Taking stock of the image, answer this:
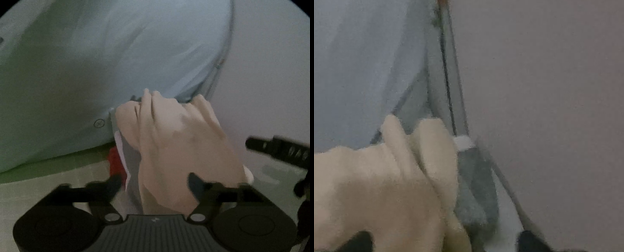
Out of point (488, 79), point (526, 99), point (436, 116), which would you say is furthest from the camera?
point (436, 116)

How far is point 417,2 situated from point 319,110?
0.459ft

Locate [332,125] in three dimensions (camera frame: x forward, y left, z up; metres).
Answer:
(0.299, 0.136, 0.003)

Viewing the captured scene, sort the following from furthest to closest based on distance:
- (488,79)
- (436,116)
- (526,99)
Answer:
(436,116) → (488,79) → (526,99)

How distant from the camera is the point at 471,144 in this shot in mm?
315

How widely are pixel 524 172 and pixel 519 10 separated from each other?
120mm

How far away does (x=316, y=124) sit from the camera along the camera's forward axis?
28.9 centimetres

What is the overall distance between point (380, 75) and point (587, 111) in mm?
208

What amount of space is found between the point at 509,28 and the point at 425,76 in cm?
13.5

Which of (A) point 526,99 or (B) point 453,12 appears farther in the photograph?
(B) point 453,12

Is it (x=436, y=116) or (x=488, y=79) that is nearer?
(x=488, y=79)

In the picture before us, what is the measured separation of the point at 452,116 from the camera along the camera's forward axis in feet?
1.081

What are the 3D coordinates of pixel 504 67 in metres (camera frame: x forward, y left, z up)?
(0.230, -0.026, 0.043)

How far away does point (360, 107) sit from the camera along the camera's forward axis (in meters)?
0.306

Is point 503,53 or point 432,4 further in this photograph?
point 432,4

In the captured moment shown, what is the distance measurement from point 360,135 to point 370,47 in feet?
0.310

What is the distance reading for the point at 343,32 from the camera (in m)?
0.265

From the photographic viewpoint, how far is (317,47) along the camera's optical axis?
25.9cm

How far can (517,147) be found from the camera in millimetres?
245

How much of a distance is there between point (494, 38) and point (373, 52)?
12.3cm

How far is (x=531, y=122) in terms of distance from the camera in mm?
218

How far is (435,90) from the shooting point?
32.5 cm

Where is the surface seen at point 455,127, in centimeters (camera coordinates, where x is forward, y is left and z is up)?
(33.3, 1.4, -0.2)
